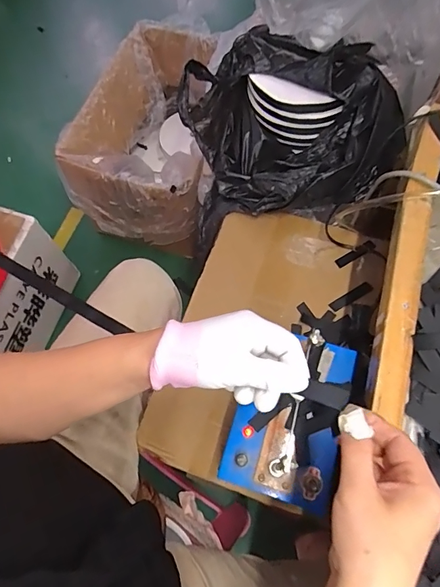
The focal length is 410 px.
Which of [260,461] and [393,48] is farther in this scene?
[393,48]

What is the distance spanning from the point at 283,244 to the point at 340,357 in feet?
0.848

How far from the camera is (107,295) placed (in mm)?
686

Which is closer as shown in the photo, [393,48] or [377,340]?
[377,340]

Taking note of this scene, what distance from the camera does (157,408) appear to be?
0.583 meters

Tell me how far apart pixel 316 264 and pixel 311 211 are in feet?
0.396

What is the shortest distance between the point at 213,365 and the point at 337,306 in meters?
0.362

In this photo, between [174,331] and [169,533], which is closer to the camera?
[174,331]

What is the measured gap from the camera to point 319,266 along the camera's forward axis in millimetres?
664

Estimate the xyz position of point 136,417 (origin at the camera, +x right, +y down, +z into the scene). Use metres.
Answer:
(-0.114, 0.171, 0.570)

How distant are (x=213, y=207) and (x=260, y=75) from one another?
0.228m

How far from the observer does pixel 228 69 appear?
72.4cm

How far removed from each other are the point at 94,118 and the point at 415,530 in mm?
1082

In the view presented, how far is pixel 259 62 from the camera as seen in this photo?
0.686m

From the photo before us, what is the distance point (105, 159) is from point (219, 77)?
1.222ft

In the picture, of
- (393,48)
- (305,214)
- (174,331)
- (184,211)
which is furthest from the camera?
(184,211)

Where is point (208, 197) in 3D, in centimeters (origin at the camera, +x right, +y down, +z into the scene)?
(-2.1, -17.7, 76.1)

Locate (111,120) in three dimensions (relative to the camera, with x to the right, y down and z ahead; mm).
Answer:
(-282, -448, 1075)

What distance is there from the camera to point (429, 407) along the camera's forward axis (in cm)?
38.3

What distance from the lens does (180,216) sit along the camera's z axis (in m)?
0.986

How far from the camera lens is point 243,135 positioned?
737 millimetres

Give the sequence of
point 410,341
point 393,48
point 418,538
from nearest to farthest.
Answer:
point 418,538, point 410,341, point 393,48

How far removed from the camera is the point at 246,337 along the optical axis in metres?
0.334
